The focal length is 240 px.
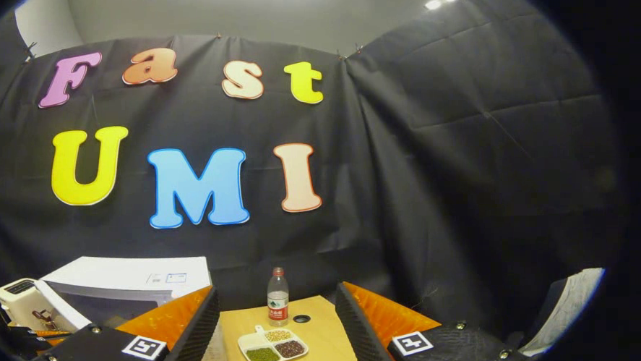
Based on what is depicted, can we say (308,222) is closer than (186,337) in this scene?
No

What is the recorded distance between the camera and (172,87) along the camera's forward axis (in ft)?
2.259

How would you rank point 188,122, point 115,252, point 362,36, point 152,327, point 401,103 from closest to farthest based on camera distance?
1. point 152,327
2. point 115,252
3. point 188,122
4. point 401,103
5. point 362,36

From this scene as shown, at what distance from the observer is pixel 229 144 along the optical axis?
2.546 feet

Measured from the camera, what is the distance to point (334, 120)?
3.373 feet

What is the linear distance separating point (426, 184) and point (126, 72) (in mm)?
1332

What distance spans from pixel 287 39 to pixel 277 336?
5.015 ft

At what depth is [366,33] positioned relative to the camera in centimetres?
123.1

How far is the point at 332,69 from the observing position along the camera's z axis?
112.1 centimetres

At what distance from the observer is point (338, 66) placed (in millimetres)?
1145

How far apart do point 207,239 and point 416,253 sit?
805 mm

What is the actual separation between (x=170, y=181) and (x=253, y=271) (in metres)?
0.457

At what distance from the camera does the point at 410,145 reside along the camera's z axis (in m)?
0.925

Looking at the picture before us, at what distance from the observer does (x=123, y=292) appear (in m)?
0.266

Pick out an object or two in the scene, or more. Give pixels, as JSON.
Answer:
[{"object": "water bottle", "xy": [277, 297]}]

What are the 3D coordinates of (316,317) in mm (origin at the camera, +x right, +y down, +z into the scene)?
(11, 481, 609)

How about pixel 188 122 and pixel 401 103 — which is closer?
pixel 188 122

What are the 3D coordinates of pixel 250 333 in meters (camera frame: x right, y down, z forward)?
(-0.169, 0.479, 0.488)
